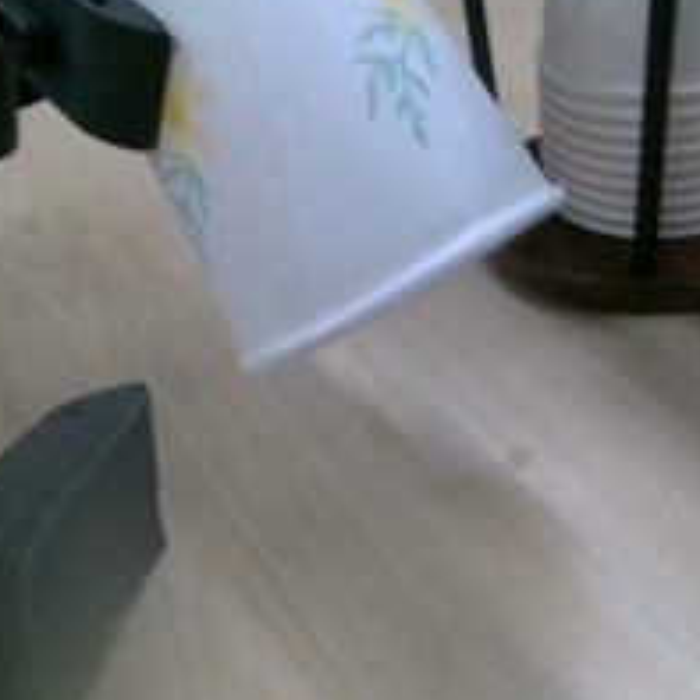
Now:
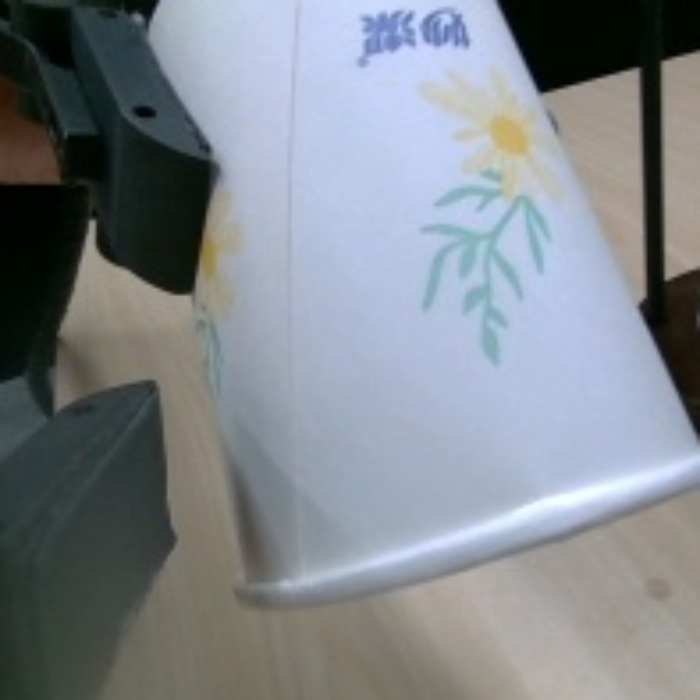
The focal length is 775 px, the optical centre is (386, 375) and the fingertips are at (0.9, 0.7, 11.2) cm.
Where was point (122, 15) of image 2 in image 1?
out of view
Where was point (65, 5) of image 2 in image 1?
out of view
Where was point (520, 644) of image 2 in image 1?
[390, 531]
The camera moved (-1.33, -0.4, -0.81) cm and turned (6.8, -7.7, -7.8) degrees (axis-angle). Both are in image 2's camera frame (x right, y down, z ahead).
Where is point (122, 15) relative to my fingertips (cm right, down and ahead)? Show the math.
In image 1: out of view, so can't triangulate
Estimated depth ≈ 11.0 cm
Right of the camera = (x - centre x) × depth / focal length = (122 - 386) × 11.0 / 775 = -3.7 cm
Down from the camera = (y - centre y) × depth / focal length = (15 - 375) × 11.0 / 775 = -5.1 cm
Offset = (right, down, depth) - fingertips = (-3.7, -5.1, 11.0) - (0.9, 0.7, 11.2) = (-4.6, -5.8, -0.2) cm
Between the fingers? no
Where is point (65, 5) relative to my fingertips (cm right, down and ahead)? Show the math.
In image 1: out of view, so can't triangulate
Estimated depth ≈ 11.2 cm
Right of the camera = (x - centre x) × depth / focal length = (65 - 386) × 11.2 / 775 = -4.6 cm
Down from the camera = (y - centre y) × depth / focal length = (5 - 375) × 11.2 / 775 = -5.3 cm
Offset = (right, down, depth) - fingertips = (-4.6, -5.3, 11.2) - (0.9, 0.7, 11.2) = (-5.5, -6.0, 0.0) cm
Between the fingers? no
